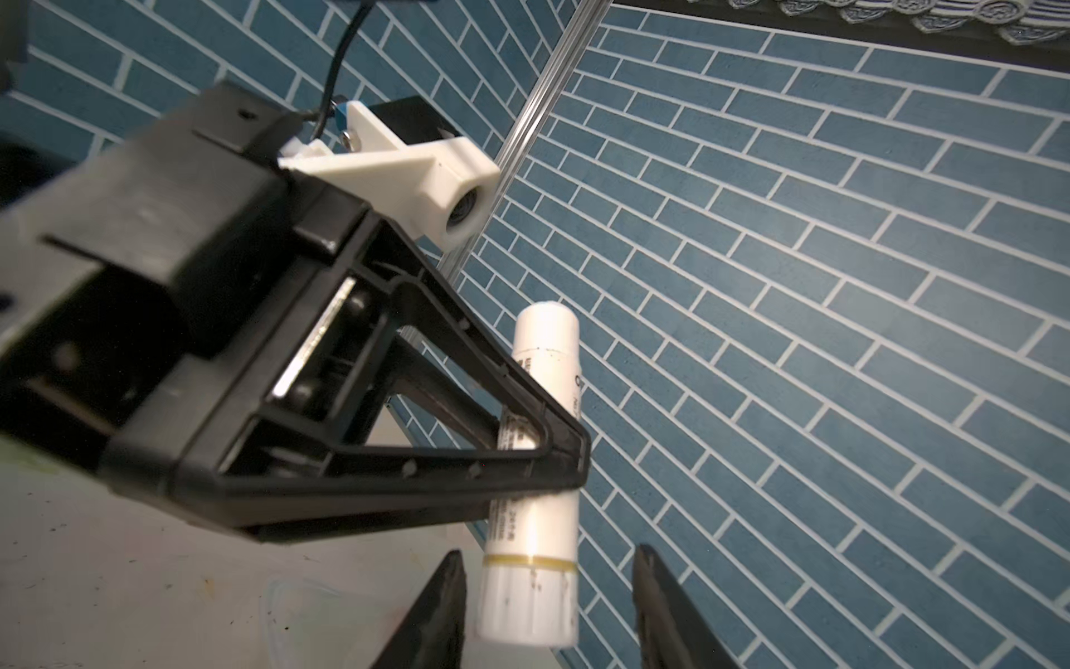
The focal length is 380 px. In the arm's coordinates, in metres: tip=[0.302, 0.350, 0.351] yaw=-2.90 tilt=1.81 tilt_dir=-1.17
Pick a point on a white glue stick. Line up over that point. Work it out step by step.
White glue stick: at (546, 358)
Going straight down, the gripper lands at: (540, 566)
Offset right in the image ≈ -0.022 m
Offset up in the image ≈ 0.031 m
Image right, in the arm's axes = (cos(yaw), sin(yaw)) = (cos(-2.90), sin(-2.90)) = (-0.971, -0.239)
Image up, in the arm's axes = (-sin(yaw), cos(yaw)) = (0.239, -0.971)
Move = offset right × image right + offset up × image up = -0.022 × (-0.971, -0.239) + 0.031 × (0.239, -0.971) = (0.029, -0.025) m
New position = tip + move = (0.302, 0.350) + (0.029, -0.025) = (0.331, 0.325) m
Length of the move = √(0.029² + (-0.025)²) = 0.038 m
Lined up already (within 0.02 m)? 0.038 ≥ 0.02, so no
